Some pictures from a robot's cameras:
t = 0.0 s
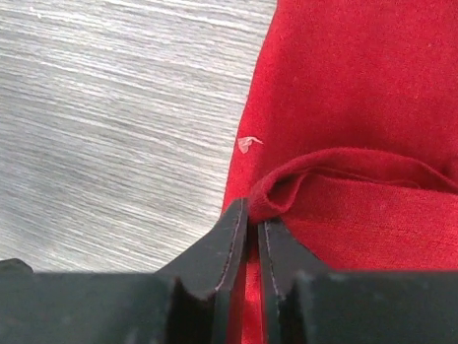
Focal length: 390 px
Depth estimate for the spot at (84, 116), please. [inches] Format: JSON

{"answer_in": 9.0}

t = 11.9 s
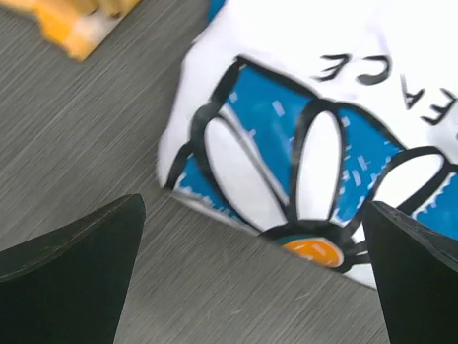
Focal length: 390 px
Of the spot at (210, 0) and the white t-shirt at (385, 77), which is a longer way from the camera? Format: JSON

{"answer": "spot at (210, 0)"}

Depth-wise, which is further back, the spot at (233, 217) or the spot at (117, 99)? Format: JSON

{"answer": "spot at (117, 99)"}

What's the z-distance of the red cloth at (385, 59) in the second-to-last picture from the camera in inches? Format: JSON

{"answer_in": 6.0}

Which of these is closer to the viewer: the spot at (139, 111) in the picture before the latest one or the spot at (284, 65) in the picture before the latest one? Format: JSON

{"answer": "spot at (284, 65) in the picture before the latest one"}

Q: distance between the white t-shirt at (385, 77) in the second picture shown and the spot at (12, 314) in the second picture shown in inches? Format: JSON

{"answer_in": 8.8}

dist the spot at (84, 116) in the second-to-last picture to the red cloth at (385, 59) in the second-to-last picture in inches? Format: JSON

{"answer_in": 6.5}

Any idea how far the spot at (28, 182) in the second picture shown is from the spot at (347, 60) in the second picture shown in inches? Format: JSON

{"answer_in": 8.9}

